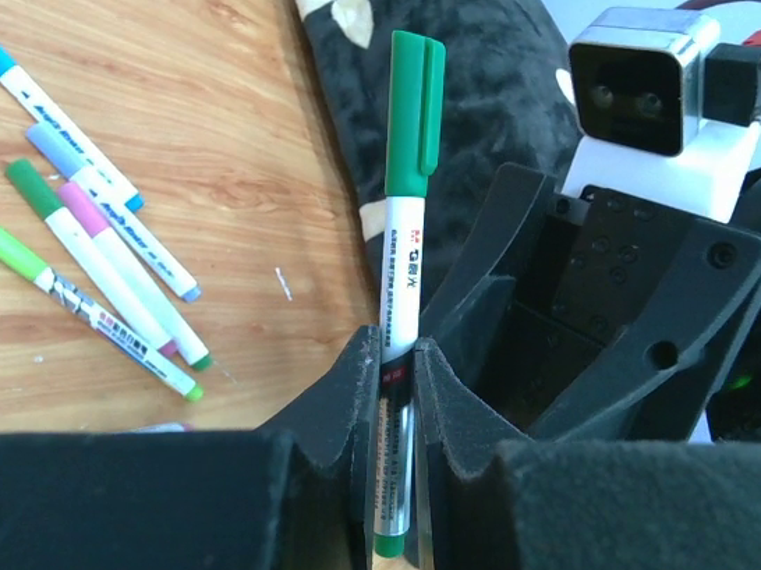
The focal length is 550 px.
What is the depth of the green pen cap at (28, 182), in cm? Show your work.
Real size ≈ 3.0 cm
Edge pixels: (12, 162), (53, 212)
Size in the image = √((53 - 12)² + (212 - 162)²) = 65 px
Distance = focal length · real size / size in the image = 550 · 3.0 / 65 = 25.4 cm
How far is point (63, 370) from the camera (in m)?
0.255
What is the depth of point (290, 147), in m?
0.470
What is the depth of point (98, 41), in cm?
35.0
